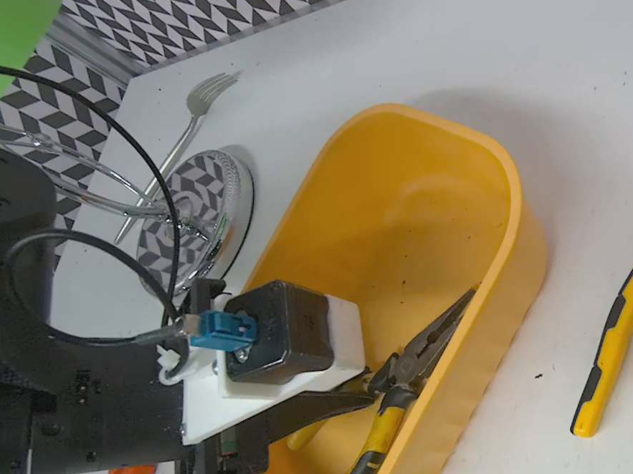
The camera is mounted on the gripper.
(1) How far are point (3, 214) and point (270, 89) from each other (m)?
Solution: Approx. 0.392m
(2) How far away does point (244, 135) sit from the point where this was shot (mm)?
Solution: Approx. 563mm
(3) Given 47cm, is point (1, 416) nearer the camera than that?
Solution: Yep
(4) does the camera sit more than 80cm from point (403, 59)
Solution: Nope
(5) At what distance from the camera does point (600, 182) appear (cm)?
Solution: Approx. 26.1cm
